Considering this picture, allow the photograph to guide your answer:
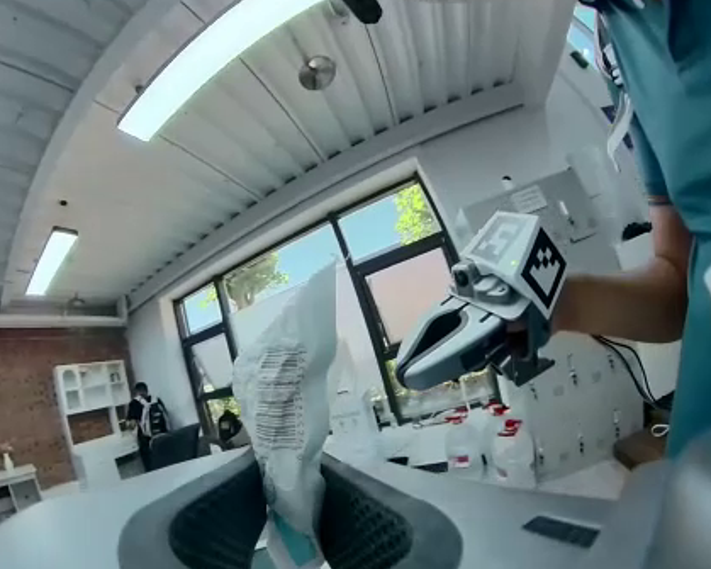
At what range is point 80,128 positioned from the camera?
100.4cm

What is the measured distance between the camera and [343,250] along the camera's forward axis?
3.02m

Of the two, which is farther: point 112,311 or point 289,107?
point 112,311

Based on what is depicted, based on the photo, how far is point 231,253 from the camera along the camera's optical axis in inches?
119.35

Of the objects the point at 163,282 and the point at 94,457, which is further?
the point at 163,282

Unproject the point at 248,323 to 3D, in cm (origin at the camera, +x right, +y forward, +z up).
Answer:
(-146.2, 328.1, -52.4)

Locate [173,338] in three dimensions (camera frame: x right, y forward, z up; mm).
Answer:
(-2863, 3324, -814)

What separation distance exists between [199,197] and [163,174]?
1.743 ft

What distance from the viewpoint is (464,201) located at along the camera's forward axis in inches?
100.10

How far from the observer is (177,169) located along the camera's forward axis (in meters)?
1.85

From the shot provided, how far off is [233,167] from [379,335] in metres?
2.29

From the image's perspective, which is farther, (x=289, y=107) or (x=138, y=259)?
(x=138, y=259)

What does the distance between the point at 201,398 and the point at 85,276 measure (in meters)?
2.59

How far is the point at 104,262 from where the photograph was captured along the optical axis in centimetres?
233.3

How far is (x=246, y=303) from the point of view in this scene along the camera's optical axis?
10.928 feet

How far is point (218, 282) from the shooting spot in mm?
3409

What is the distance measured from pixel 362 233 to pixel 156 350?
141.99 inches
